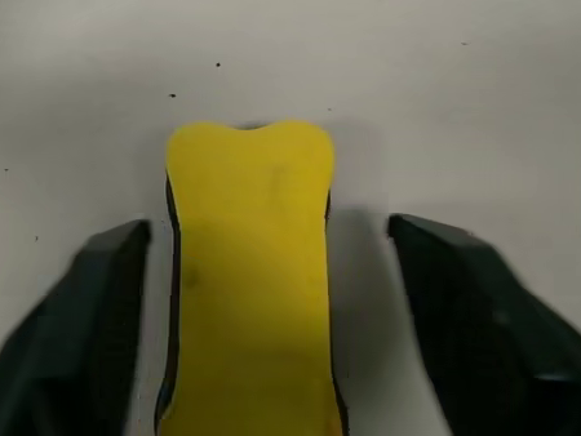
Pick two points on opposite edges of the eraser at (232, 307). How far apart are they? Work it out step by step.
True span ≈ 2.8 cm
Edge pixels: (172, 307), (329, 307)
Span in pixels = 329 - 172 = 157 px
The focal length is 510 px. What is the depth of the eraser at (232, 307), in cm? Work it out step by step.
Distance = focal length × true span / span in pixels = 510 × 2.8 / 157 = 9.1 cm
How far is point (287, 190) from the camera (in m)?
0.099
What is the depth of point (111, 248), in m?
0.087
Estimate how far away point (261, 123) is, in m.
0.123
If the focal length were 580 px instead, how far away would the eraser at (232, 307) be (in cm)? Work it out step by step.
Distance = focal length × true span / span in pixels = 580 × 2.8 / 157 = 10.3 cm
